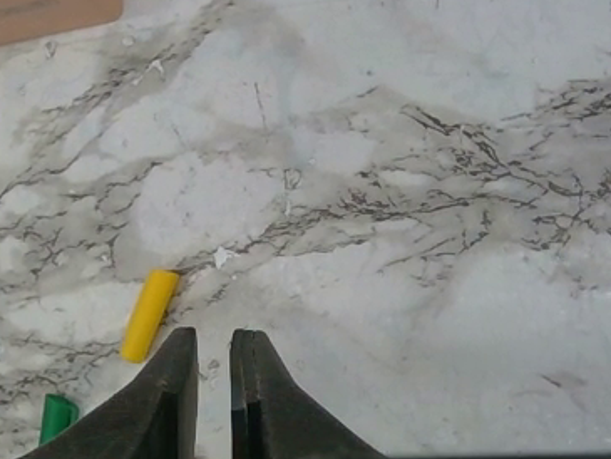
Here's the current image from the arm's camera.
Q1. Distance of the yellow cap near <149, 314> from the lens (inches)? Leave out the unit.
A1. 10.5

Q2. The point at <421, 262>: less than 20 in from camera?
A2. Yes.

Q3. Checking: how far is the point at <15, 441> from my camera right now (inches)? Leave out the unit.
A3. 11.3

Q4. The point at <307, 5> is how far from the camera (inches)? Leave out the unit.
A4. 10.9

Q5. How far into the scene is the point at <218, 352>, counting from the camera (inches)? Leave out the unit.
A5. 10.6

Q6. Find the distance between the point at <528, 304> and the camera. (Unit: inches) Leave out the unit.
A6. 9.6

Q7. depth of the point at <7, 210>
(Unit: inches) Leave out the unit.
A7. 11.9

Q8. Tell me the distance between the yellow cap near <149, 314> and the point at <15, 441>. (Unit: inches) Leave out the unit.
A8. 3.7

